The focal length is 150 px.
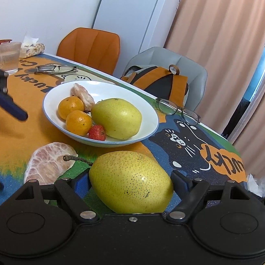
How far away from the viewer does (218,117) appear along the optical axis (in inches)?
52.74

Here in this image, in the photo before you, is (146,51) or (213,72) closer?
(146,51)

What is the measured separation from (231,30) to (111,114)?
4.969 feet

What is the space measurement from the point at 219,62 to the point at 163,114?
1207 millimetres

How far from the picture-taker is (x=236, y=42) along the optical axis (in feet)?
3.18

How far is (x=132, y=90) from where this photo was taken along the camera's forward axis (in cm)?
46.3

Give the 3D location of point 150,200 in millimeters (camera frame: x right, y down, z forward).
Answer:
(13, 50, 103)

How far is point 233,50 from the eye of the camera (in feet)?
3.36

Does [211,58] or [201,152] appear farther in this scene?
[211,58]

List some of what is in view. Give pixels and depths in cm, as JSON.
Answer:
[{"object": "yellow pear", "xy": [130, 181], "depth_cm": 10.6}, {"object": "white bowl", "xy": [149, 114], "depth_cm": 28.8}, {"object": "strawberry", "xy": [97, 132], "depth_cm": 20.7}]

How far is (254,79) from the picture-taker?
1.07 metres

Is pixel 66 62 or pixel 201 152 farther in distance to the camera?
pixel 66 62

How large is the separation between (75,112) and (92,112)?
29 mm

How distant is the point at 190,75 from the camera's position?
2.405 feet

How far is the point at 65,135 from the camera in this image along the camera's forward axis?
0.22 metres

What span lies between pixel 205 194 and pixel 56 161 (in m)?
0.16

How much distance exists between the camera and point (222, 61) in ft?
3.68

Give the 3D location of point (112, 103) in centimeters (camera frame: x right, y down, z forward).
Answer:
(-2.9, -4.3, 22.2)
